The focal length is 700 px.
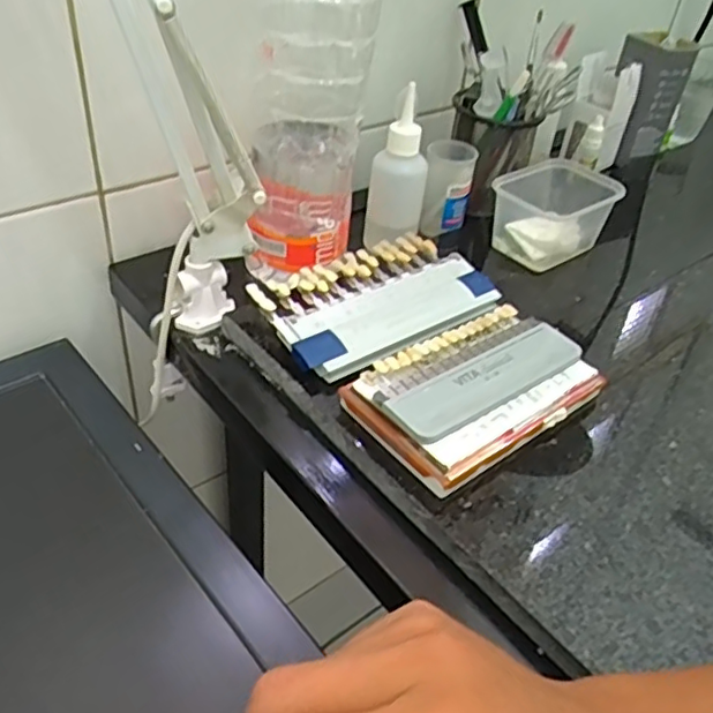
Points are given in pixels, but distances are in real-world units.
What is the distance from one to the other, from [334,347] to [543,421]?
0.479ft

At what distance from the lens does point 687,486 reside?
42.3cm

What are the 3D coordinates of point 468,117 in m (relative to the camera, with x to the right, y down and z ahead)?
(0.106, -0.226, 0.660)

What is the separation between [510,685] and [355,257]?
365 millimetres

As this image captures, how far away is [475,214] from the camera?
0.707 m

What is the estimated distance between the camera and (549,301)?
0.569m

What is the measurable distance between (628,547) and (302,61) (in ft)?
1.204

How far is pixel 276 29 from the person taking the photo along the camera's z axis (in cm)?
46.7

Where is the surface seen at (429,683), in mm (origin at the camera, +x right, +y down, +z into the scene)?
(23, 102, 218)

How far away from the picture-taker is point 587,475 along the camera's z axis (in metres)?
0.425

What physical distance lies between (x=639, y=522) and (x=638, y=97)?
0.570 meters

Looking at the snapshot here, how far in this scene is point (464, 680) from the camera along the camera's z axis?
22.2 cm

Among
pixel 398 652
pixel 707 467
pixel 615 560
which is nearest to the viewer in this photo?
pixel 398 652

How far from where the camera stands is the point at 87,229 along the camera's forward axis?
0.572 meters

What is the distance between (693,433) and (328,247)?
0.297 metres

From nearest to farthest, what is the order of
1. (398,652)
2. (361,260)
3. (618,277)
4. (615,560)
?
1. (398,652)
2. (615,560)
3. (361,260)
4. (618,277)

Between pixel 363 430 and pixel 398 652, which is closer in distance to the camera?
pixel 398 652

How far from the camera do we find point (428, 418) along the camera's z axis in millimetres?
410

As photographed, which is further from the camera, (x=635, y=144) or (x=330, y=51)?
(x=635, y=144)

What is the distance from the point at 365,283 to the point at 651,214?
1.037 meters

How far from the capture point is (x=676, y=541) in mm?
392

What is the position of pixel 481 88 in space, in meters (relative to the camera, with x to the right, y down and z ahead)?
(0.115, -0.246, 0.642)

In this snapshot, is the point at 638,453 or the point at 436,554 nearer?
the point at 436,554
